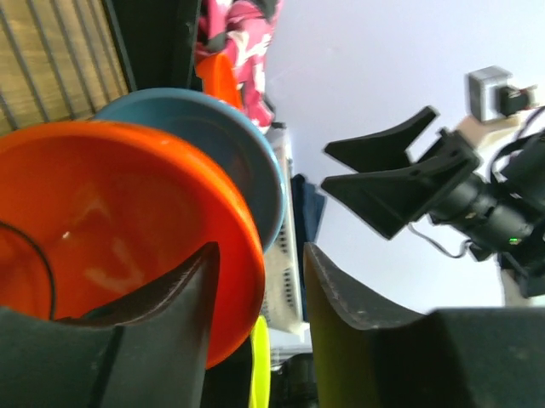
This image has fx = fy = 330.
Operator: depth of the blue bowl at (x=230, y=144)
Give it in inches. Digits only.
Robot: 6.9
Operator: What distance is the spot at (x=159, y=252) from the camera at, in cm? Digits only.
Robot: 16.5
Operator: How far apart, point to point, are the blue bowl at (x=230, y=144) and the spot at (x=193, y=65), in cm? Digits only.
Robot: 7.3
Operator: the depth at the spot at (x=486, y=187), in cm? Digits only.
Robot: 31.9
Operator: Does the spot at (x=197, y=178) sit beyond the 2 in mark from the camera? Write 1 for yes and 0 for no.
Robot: 1
